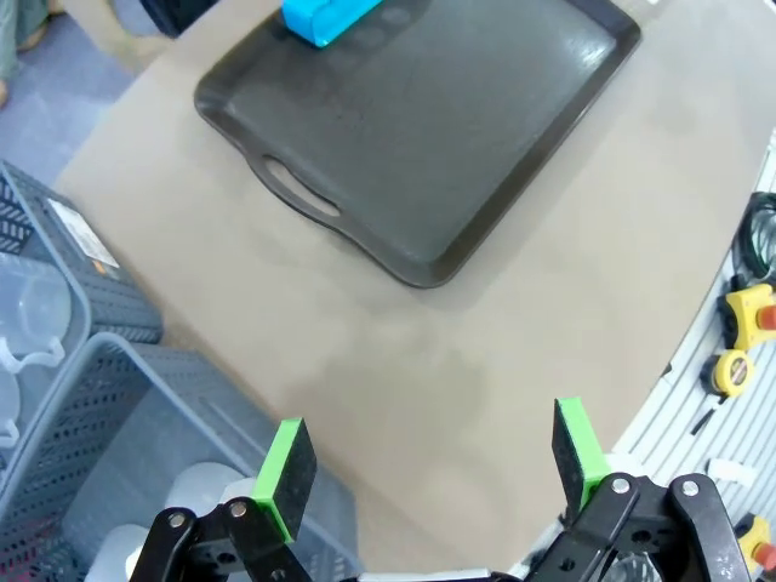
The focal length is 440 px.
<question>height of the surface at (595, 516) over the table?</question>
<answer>It's 0.280 metres up.</answer>
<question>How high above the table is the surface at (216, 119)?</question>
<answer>Its height is 0.022 metres.</answer>
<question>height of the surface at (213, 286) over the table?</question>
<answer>It's 0.000 metres up.</answer>
